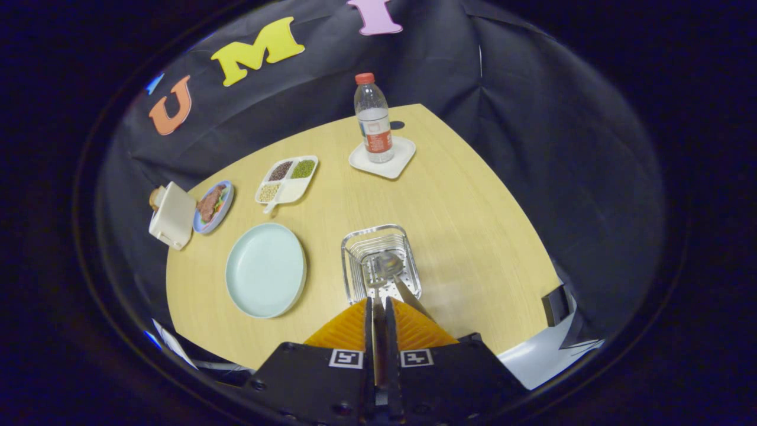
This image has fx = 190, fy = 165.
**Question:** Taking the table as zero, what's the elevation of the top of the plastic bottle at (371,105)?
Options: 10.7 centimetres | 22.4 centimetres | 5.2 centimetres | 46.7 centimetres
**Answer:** 22.4 centimetres

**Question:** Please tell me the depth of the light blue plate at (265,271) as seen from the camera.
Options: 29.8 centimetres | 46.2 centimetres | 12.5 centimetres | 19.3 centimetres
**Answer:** 29.8 centimetres

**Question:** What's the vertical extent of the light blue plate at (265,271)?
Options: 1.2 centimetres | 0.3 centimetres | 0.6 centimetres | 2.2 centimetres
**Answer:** 2.2 centimetres

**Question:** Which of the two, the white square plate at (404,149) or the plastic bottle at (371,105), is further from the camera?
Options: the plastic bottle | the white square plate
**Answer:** the white square plate

